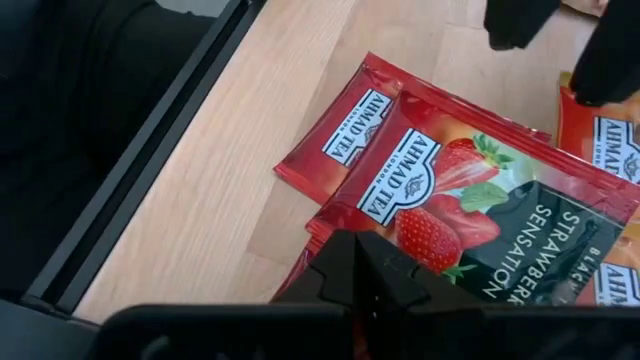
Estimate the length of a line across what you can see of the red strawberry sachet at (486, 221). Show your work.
True size ≈ 7.5 cm
Opposite edges: (358, 162), (593, 270)
Size in the image = √((593 − 358)² + (270 − 162)²) = 259 px
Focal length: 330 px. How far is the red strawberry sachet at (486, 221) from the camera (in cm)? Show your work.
Distance = focal length × true size ÷ size in the image = 330 × 7.5 ÷ 259 = 9.6 cm
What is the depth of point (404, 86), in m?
0.120
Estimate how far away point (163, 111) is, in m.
0.123
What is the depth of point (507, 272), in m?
0.093
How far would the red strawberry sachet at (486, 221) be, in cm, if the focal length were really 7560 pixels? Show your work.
Distance = focal length × true size ÷ size in the image = 7560 × 7.5 ÷ 259 = 218.9 cm
